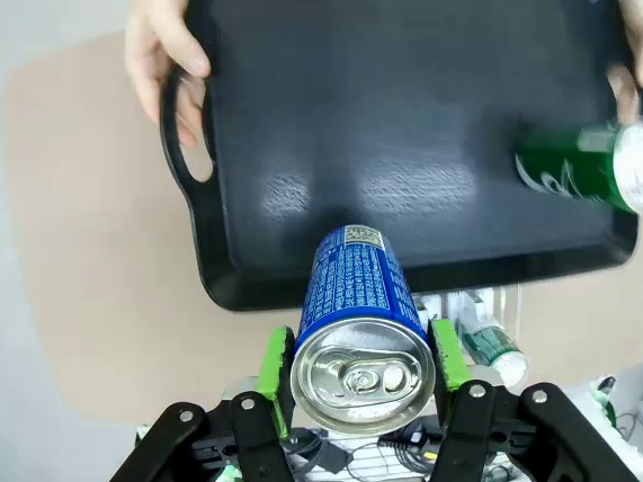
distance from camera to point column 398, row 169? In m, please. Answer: 0.309 meters
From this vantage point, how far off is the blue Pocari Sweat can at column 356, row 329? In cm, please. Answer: 12.8 centimeters
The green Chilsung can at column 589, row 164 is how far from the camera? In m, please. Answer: 0.206 meters
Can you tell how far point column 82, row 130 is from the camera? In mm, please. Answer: 483 millimeters
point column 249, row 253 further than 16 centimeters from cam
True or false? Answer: true
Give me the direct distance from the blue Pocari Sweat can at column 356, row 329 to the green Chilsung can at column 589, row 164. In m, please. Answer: 0.185 meters
